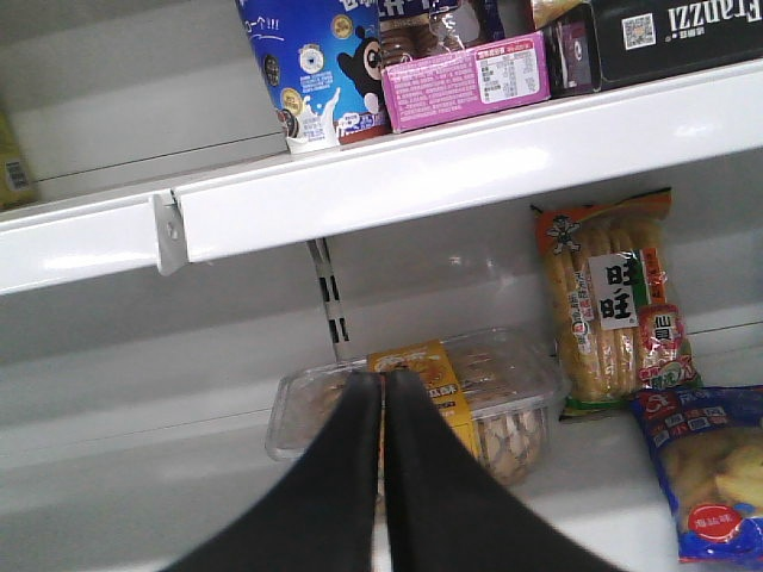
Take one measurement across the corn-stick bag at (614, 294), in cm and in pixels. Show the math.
Actual span ≈ 18.2 cm
Edge pixels: (601, 205), (630, 393)
Span in pixels = √((630 − 601)² + (393 − 205)²) = 190 px
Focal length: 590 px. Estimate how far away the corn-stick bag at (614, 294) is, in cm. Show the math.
Distance = focal length × actual span ÷ span in pixels = 590 × 18.2 ÷ 190 = 56.5 cm
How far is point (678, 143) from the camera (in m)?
0.217
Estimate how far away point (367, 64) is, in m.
0.352
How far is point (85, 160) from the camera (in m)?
0.611
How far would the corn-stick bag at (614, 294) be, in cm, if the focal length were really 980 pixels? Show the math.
Distance = focal length × actual span ÷ span in pixels = 980 × 18.2 ÷ 190 = 93.9 cm
